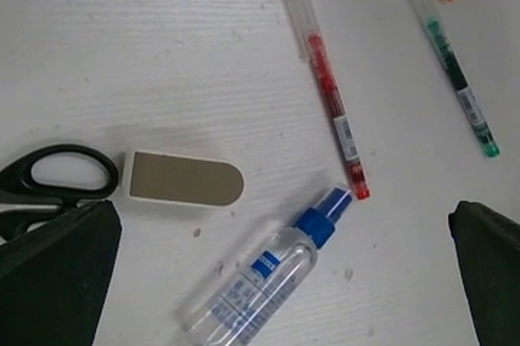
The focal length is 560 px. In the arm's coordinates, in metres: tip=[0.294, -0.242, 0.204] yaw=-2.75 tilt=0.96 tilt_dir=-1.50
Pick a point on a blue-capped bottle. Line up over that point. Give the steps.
Blue-capped bottle: pixel (237, 312)
Spot straight below the gripper: (172, 182)
Error right in the image ≈ 0.037 m
Error up in the image ≈ -0.075 m
Image right, in the arm's axes = (cos(yaw), sin(yaw)) = (cos(-2.75), sin(-2.75)) = (-0.924, -0.382)
Image up, in the arm's axes = (-sin(yaw), cos(yaw)) = (0.382, -0.924)
Move = error right × image right + error up × image up = 0.037 × (-0.924, -0.382) + (-0.075) × (0.382, -0.924) = (-0.063, 0.055) m
New position = tip + move = (0.294, -0.242) + (-0.063, 0.055) = (0.231, -0.187) m
Distance to move = √((-0.063)² + 0.055²) = 0.084 m
Lined up already (within 0.02 m)? 0.084 ≥ 0.02, so no
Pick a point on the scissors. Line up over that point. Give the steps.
Scissors: pixel (13, 187)
Spot straight below the gripper: (172, 182)
Error right in the image ≈ -0.077 m
Error up in the image ≈ -0.002 m
Image right, in the arm's axes = (cos(yaw), sin(yaw)) = (cos(-2.75), sin(-2.75)) = (-0.924, -0.382)
Image up, in the arm's axes = (-sin(yaw), cos(yaw)) = (0.382, -0.924)
Move = error right × image right + error up × image up = -0.077 × (-0.924, -0.382) + (-0.002) × (0.382, -0.924) = (0.070, 0.031) m
New position = tip + move = (0.294, -0.242) + (0.070, 0.031) = (0.364, -0.211) m
Distance to move = √(0.070² + 0.031²) = 0.077 m
Lined up already (within 0.02 m)? 0.077 ≥ 0.02, so no
